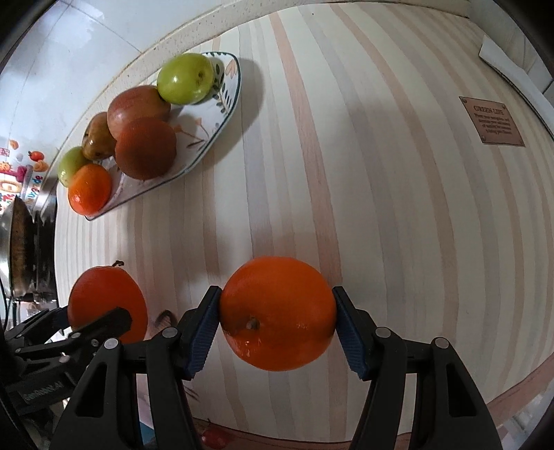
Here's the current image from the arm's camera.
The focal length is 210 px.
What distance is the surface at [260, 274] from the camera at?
Its depth is about 9.7 centimeters.
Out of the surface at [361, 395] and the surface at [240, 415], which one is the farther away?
The surface at [240, 415] is the farther one.
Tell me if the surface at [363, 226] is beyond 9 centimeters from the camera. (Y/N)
Y
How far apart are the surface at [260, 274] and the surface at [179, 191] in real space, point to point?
They're about 12.5 centimeters apart.
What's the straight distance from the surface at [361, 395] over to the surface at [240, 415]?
Best guess: 10.9 centimeters.
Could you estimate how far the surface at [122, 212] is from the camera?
Maybe 20.5 centimeters.
